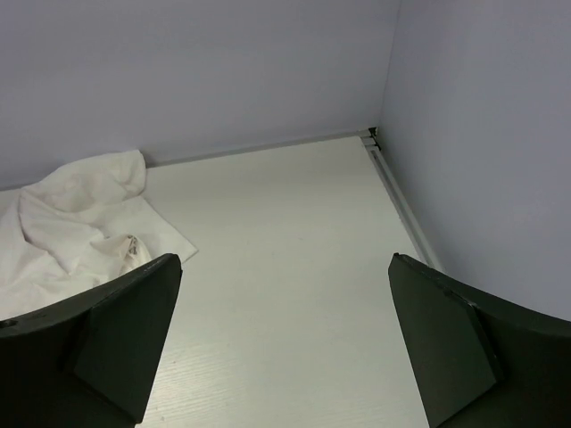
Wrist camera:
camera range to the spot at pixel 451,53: 469 mm
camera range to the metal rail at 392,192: 660 mm
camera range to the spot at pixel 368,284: 531 mm
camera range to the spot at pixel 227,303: 522 mm
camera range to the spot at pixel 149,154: 736 mm
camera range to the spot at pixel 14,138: 656 mm
